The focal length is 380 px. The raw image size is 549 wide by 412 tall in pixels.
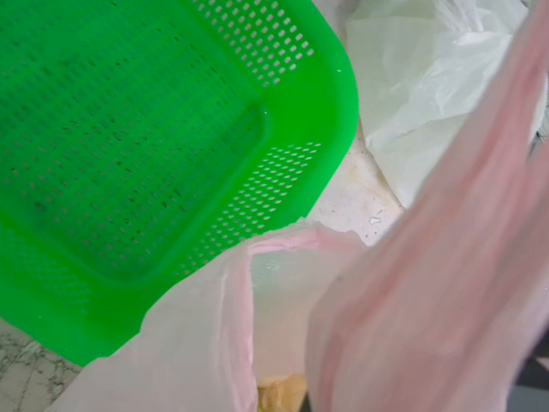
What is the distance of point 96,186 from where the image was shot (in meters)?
0.31

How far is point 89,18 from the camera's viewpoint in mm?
315

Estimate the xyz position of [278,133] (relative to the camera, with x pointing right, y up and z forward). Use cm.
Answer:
(0.6, 6.5, 36.6)

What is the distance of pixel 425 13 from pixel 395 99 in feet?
0.27

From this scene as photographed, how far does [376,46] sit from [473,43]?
0.326 feet

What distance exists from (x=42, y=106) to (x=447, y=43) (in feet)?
1.07

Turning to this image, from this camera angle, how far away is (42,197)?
291 mm

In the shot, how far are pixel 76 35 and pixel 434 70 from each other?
0.30m

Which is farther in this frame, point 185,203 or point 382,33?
point 382,33

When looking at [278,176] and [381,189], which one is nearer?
[278,176]

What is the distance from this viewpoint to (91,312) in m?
0.23

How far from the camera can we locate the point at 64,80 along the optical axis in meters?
0.30

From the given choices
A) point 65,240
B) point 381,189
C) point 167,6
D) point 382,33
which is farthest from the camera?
point 381,189

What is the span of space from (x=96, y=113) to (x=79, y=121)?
1.3 cm

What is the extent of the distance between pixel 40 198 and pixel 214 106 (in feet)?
0.47

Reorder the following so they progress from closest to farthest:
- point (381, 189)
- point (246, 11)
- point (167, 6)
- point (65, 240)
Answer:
point (65, 240) < point (246, 11) < point (167, 6) < point (381, 189)

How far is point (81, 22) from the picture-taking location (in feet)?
1.02

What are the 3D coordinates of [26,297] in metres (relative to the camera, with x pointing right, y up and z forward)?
(-0.110, -0.039, 0.203)

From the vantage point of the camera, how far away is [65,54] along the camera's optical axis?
1.002ft

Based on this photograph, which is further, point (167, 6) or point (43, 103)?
point (167, 6)

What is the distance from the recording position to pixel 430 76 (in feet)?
1.13

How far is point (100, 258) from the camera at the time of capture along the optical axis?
30.2 centimetres

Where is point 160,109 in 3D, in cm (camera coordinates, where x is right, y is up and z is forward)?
(-8.8, 7.4, 33.2)
